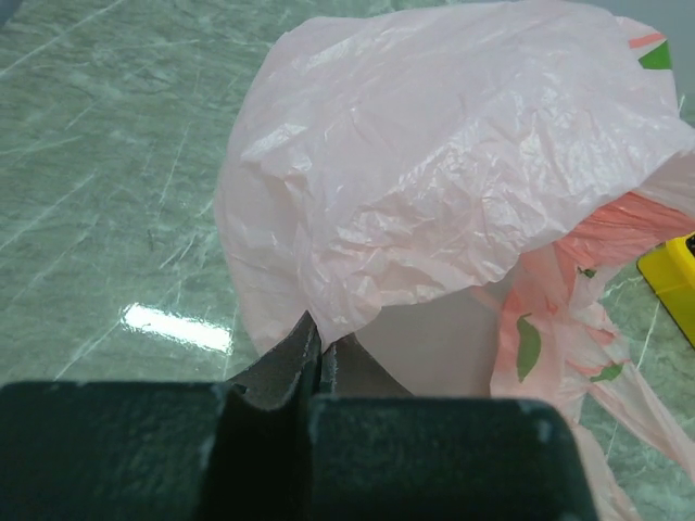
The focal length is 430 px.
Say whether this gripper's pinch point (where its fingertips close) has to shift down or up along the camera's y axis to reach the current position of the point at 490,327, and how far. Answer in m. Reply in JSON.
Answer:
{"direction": "down", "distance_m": 0.036}

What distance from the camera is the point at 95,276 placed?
335mm

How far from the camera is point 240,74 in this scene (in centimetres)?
43.1

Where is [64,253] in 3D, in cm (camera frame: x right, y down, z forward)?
(-22.4, -0.8, 33.5)

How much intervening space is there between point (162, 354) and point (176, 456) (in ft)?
1.080

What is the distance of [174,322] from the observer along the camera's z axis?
337mm

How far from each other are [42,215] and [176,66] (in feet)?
0.623

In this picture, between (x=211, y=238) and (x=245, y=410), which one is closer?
(x=245, y=410)

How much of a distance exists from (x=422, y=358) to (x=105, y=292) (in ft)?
0.852

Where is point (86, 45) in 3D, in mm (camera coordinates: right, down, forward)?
(-248, -209, 402)

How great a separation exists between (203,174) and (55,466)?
0.383m

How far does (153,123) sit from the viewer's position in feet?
1.283

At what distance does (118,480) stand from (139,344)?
1.092 feet

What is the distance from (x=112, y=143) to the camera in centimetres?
37.5

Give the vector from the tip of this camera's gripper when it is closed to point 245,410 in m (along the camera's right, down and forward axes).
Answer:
(-0.004, -0.003, -0.108)

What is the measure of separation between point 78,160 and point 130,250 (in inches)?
3.77

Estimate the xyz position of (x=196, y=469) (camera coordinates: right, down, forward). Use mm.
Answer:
(-11, 16, 32)

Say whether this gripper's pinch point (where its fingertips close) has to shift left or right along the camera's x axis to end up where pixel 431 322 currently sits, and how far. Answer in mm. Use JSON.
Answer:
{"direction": "right", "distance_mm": 78}

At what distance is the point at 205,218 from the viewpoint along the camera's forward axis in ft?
1.220

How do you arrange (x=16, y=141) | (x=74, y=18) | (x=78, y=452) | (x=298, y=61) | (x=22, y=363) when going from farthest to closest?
1. (x=74, y=18)
2. (x=16, y=141)
3. (x=22, y=363)
4. (x=298, y=61)
5. (x=78, y=452)

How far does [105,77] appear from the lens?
0.395m

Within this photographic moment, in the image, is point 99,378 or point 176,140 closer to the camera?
point 99,378

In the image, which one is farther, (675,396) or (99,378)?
(675,396)

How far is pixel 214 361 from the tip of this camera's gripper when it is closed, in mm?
218

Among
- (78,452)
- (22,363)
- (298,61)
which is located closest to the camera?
(78,452)

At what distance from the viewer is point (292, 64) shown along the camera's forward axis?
0.179m

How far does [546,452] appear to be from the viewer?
0.031 metres
